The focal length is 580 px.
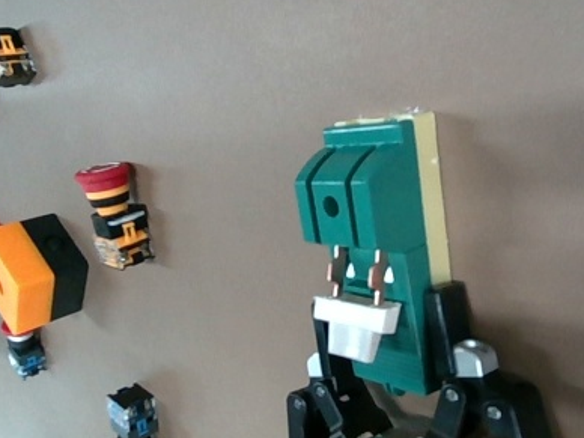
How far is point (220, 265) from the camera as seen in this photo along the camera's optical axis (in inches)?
15.51

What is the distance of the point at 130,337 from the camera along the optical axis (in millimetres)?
534

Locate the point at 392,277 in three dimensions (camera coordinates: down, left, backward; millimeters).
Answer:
(24, -42, -239)

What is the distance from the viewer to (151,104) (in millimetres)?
403

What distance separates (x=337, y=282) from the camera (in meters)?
0.250

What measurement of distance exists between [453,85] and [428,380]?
0.409ft

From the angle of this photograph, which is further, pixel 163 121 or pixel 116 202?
pixel 116 202

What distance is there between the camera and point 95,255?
1.774ft

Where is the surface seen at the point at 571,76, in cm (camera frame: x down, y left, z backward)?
(-5.0, -9.7, -19.6)

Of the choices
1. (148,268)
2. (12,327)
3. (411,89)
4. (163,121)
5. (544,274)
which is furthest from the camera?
(12,327)

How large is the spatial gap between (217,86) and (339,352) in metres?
0.180

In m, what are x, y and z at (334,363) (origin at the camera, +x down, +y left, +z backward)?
(0.070, -0.021, -0.279)

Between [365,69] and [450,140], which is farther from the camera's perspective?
[365,69]

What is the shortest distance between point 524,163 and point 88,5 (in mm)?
339

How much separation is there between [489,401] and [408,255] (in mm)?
66

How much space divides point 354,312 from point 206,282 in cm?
19.7

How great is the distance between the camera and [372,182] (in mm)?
220

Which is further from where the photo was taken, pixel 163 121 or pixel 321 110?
pixel 163 121

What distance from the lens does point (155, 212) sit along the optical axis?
437 millimetres

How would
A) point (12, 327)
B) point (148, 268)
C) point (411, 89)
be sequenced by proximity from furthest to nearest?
point (12, 327)
point (148, 268)
point (411, 89)

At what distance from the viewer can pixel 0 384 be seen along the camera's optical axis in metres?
0.941

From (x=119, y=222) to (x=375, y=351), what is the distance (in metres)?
0.257

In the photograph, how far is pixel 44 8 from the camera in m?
0.480
